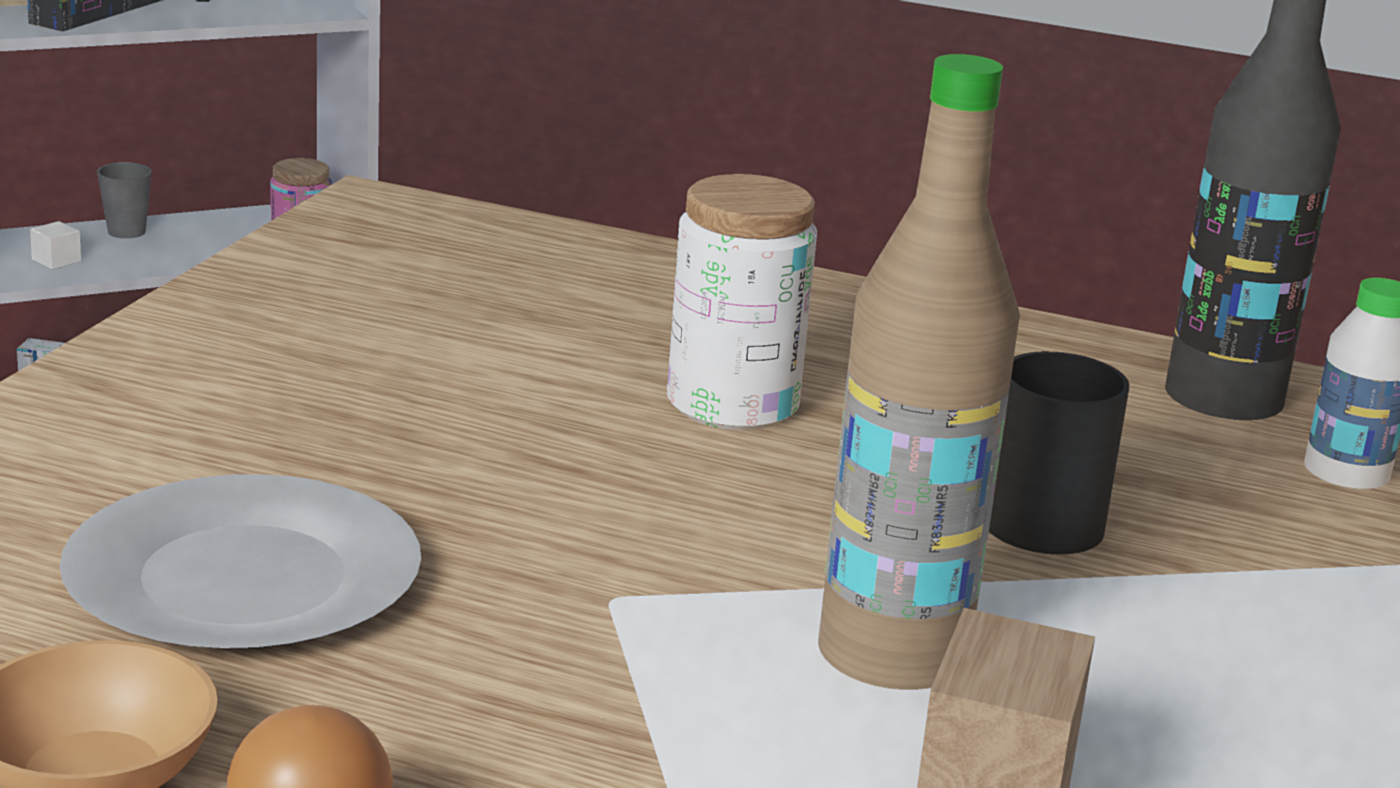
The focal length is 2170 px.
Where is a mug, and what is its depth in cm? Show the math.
Pixel: (1058, 452)
Edge pixels: (1044, 553), (1074, 354)
Span in pixels = √((1074 − 1044)² + (553 − 354)²) = 201 px
True span ≈ 11.4 cm
Depth = focal length × true span / span in pixels = 2170 × 11.4 / 201 = 123.1 cm
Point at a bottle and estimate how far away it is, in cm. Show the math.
Pixel: (1360, 393)
Edge pixels: (1344, 485), (1387, 279)
Span in pixels = √((1387 − 1344)² + (485 − 279)²) = 210 px
True span ≈ 12.5 cm
Depth = focal length × true span / span in pixels = 2170 × 12.5 / 210 = 129.2 cm
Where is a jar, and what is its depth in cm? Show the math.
Pixel: (741, 301)
Edge pixels: (733, 429), (752, 175)
Span in pixels = √((752 − 733)² + (429 − 175)²) = 255 px
True span ≈ 15.2 cm
Depth = focal length × true span / span in pixels = 2170 × 15.2 / 255 = 129.3 cm
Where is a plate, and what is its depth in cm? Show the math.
Pixel: (240, 561)
Edge pixels: (60, 569), (419, 552)
Span in pixels = √((419 − 60)² + (569 − 552)²) = 359 px
True span ≈ 17.6 cm
Depth = focal length × true span / span in pixels = 2170 × 17.6 / 359 = 106.4 cm
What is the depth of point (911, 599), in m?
1.03
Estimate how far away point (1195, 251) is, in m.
1.35
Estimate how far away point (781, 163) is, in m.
4.33
